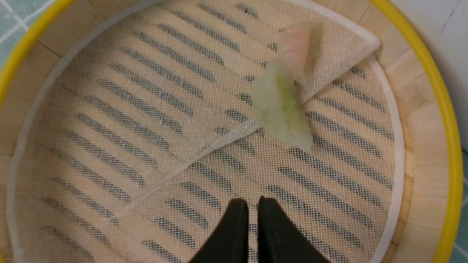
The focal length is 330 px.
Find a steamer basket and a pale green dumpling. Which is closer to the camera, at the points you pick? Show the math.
Steamer basket: pixel (408, 237), depth ≈ 19.4 cm
Pale green dumpling: pixel (280, 115), depth ≈ 21.9 cm
Comparison: 19.4 < 21.9
Closer: steamer basket
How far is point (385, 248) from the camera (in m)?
0.206
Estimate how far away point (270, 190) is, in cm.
21.6
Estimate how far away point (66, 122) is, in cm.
22.1
